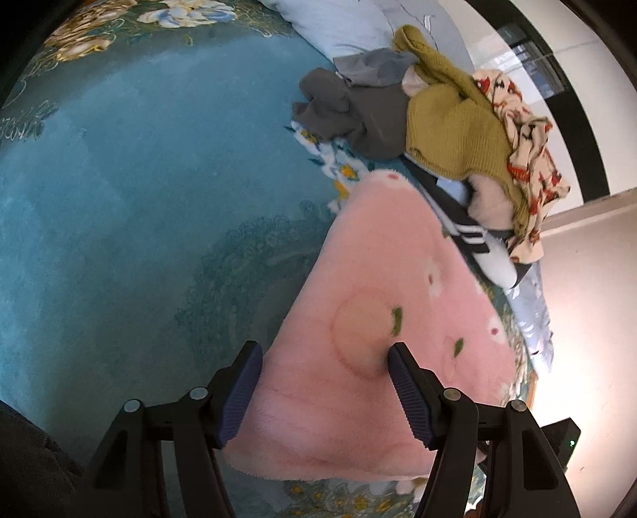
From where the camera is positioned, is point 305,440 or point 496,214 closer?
point 305,440

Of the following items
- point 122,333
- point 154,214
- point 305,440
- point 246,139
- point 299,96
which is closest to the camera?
point 305,440

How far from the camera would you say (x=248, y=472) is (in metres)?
0.084

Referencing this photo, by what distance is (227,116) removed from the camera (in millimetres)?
198

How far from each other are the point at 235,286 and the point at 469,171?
1.118ft

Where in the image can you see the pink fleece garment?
(382,319)

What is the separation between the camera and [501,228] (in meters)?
0.298

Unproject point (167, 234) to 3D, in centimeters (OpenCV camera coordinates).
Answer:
(-11.2, -3.0, 15.0)

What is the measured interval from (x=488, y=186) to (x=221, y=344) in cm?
36.9

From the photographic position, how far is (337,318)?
114 millimetres

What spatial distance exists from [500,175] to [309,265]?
0.973ft

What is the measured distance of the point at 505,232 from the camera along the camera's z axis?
317 mm

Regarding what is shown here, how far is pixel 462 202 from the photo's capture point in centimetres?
34.1

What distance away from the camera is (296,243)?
208mm

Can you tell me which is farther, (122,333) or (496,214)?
(496,214)

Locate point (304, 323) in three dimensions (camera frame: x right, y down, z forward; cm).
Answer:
(-0.8, 2.2, 11.3)

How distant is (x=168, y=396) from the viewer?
0.121m

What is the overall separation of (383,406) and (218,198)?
0.185 metres
